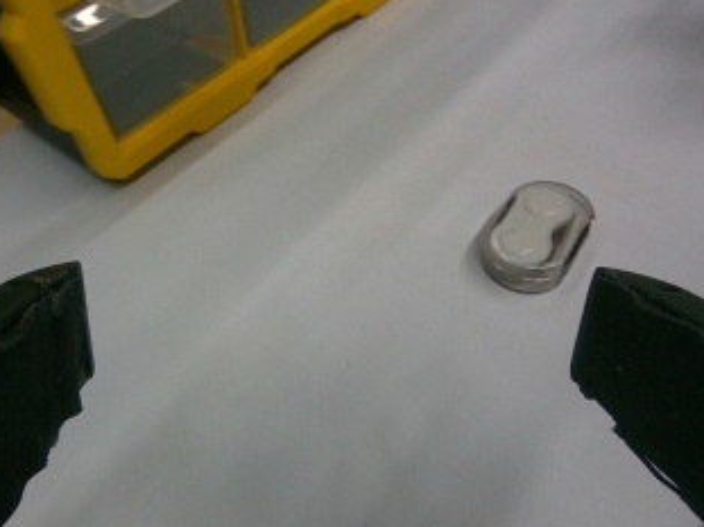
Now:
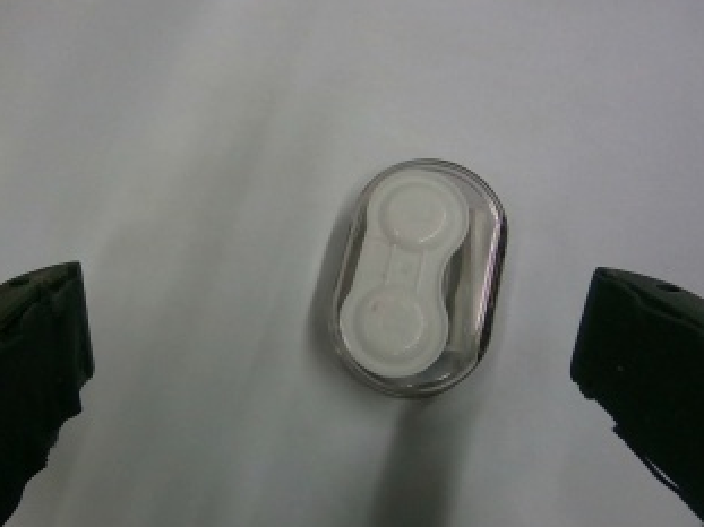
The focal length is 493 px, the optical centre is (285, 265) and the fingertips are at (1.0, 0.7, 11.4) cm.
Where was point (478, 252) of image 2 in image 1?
[573, 230]
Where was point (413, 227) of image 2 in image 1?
[542, 207]
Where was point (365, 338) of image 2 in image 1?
[503, 242]
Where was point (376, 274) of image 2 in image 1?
[516, 220]
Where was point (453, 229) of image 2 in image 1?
[563, 215]
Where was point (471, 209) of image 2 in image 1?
[576, 211]
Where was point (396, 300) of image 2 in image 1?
[524, 233]
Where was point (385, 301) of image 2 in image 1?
[518, 232]
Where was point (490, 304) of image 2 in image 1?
[569, 256]
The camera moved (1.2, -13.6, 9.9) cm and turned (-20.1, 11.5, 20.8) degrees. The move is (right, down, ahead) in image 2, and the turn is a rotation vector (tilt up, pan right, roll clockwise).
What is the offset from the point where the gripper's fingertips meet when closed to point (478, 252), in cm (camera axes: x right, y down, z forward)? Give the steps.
In image 1: (573, 230)
Lens distortion: small
Without the rotation = (573, 230) rotated by (20.1, -11.5, -20.8) degrees = (417, -31)
Disparity in y = -31 - 252 = -283 px
Pixels from centre = -31 - 265 = -296 px
Depth = (focal length * move down - pixels from centre * move ahead) / disparity = (493 * (-13.6) - (-296) * 9.9) / (-283) = (-6704.8 - (-2930.4)) / (-283) = -3774.4 / (-283) = 13.3 cm
Right of the camera = (x - centre x) * depth / focal length = (478 - 285) * 13.3 / 493 = 5.2 cm
Down from the camera = (y - centre y) * depth / focal length = (252 - 265) * 13.3 / 493 = -0.4 cm
From the fingertips = (right, down, depth) - fingertips = (5.2, -0.4, 13.3) - (1.0, 0.7, 11.4) = (4.2, -1.1, 1.9) cm
Between the fingers? no
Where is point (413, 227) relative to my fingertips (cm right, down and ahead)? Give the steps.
In image 1: (542, 207)
Lens distortion: small
Without the rotation = (542, 207) rotated by (20.1, -11.5, -20.8) degrees = (383, -48)
Disparity in y = -48 - 227 = -275 px
Pixels from centre = -48 - 265 = -313 px
Depth = (focal length * move down - pixels from centre * move ahead) / disparity = (493 * (-13.6) - (-313) * 9.9) / (-275) = (-6704.8 - (-3098.7)) / (-275) = -3606.1 / (-275) = 13.1 cm
Right of the camera = (x - centre x) * depth / focal length = (413 - 285) * 13.1 / 493 = 3.4 cm
Down from the camera = (y - centre y) * depth / focal length = (227 - 265) * 13.1 / 493 = -1.0 cm
From the fingertips = (right, down, depth) - fingertips = (3.4, -1.0, 13.1) - (1.0, 0.7, 11.4) = (2.4, -1.7, 1.7) cm
Between the fingers? no
